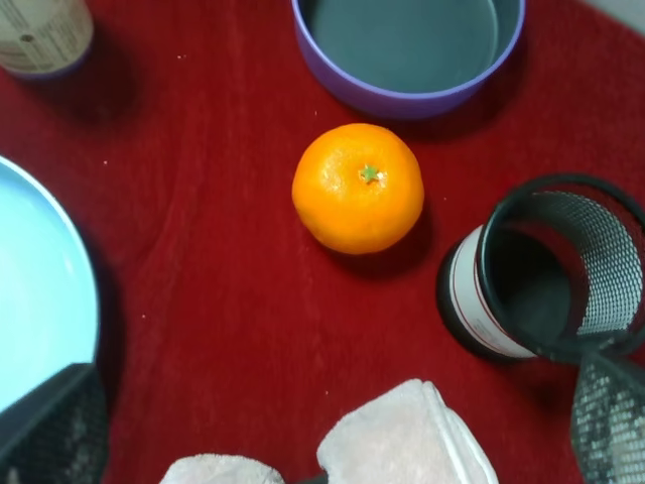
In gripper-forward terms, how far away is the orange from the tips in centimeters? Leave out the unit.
21.4
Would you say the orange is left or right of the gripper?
right
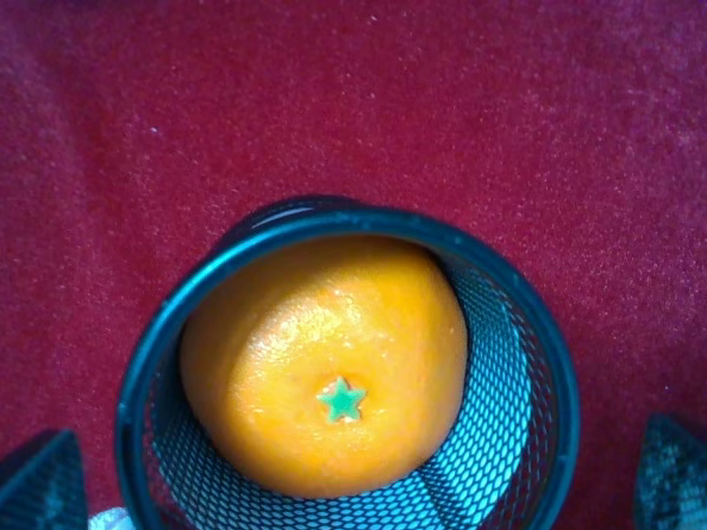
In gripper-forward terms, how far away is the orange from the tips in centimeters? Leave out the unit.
4.6
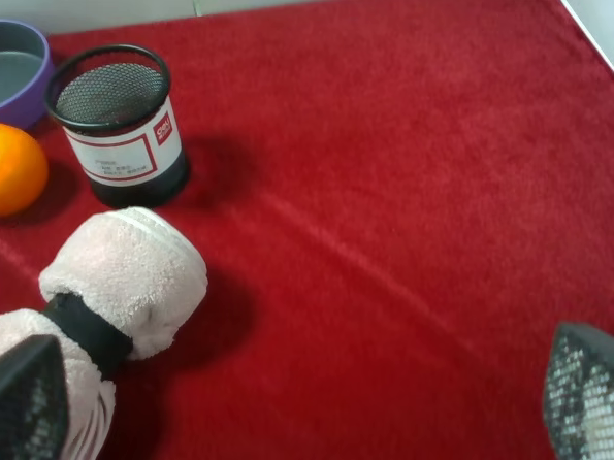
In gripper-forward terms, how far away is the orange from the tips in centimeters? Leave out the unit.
34.7
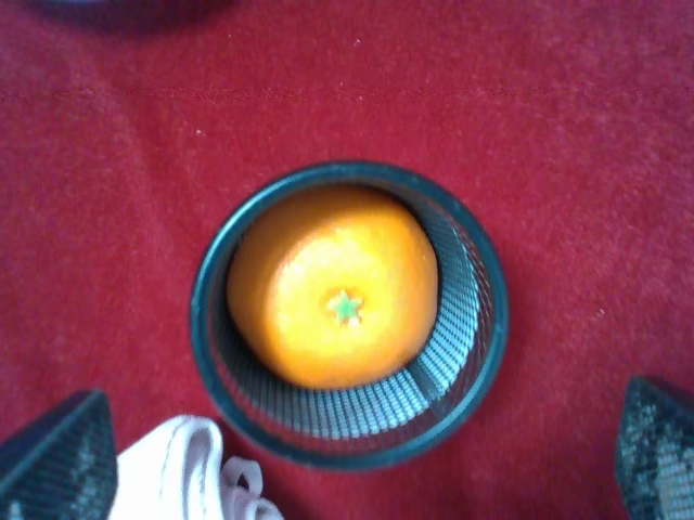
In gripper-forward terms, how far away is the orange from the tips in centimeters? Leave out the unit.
9.2
